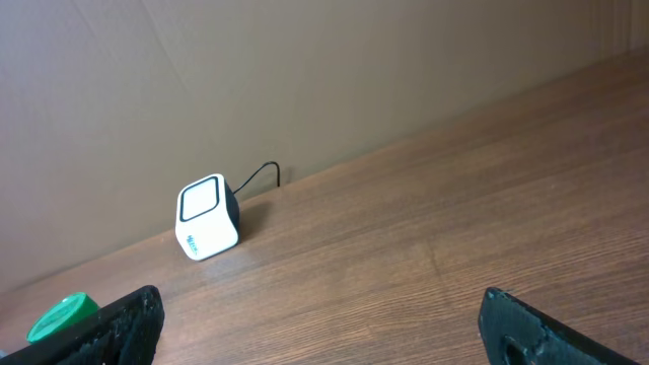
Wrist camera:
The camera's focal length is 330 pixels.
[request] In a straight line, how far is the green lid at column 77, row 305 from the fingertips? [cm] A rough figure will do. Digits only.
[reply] 41
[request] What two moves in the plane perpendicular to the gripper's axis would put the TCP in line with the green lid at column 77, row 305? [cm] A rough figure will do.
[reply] left: 28; down: 21
